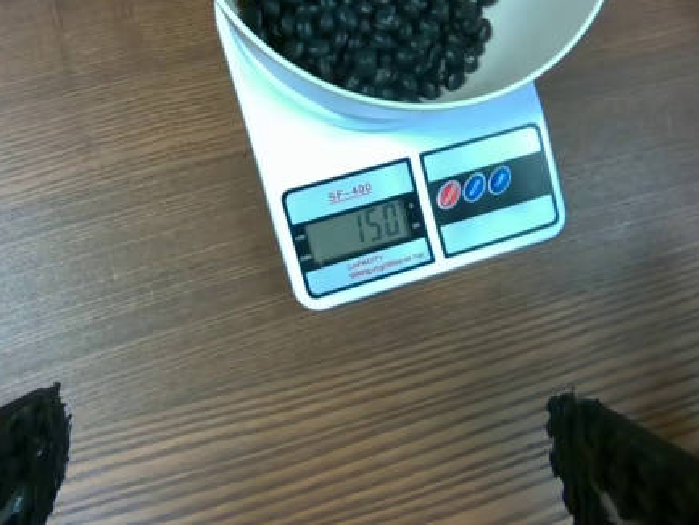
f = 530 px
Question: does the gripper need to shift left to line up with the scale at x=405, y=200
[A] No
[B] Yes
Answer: [A]

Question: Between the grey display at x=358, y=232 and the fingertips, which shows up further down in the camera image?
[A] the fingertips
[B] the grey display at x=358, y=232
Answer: [A]

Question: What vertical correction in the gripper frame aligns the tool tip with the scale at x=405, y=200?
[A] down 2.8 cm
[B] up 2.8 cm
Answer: [A]

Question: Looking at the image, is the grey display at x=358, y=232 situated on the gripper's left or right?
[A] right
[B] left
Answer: [A]

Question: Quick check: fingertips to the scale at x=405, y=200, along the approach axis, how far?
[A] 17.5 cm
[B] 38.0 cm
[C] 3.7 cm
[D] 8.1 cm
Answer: [A]

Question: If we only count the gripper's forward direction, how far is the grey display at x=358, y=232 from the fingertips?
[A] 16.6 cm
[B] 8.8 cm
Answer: [A]

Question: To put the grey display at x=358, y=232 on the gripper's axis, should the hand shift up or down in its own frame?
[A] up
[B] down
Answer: [B]

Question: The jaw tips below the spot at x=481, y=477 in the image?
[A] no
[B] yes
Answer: [A]

